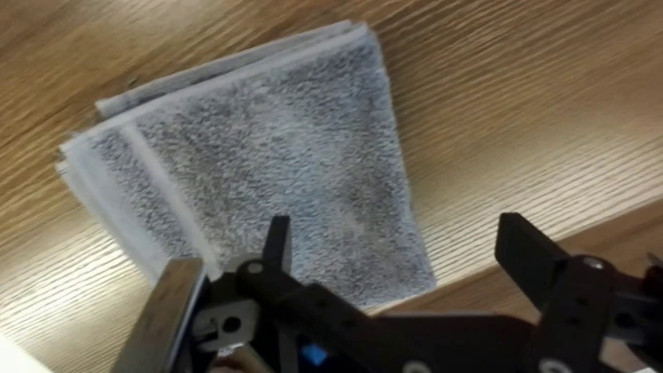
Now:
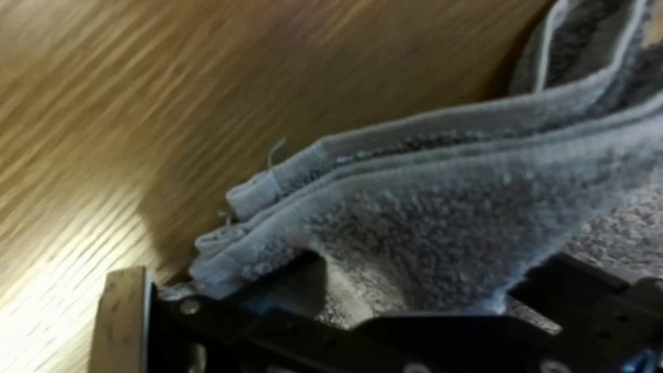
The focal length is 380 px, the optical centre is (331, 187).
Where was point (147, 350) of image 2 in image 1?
on the gripper
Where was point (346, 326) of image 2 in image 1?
on the gripper
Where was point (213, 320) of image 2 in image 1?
on the gripper
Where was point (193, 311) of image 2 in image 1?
on the gripper
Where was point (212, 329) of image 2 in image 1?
on the gripper
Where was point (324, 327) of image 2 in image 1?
on the gripper
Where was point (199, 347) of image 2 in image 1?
on the gripper
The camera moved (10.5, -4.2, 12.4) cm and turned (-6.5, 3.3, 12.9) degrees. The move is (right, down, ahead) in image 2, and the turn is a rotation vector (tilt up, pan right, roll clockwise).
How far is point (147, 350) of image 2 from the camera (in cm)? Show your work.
Same point in image 1: it moves with the camera, so can't triangulate
Estimated depth ~ 8.2 cm
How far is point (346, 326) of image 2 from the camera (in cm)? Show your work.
Same point in image 1: it moves with the camera, so can't triangulate
Estimated depth ~ 8.3 cm
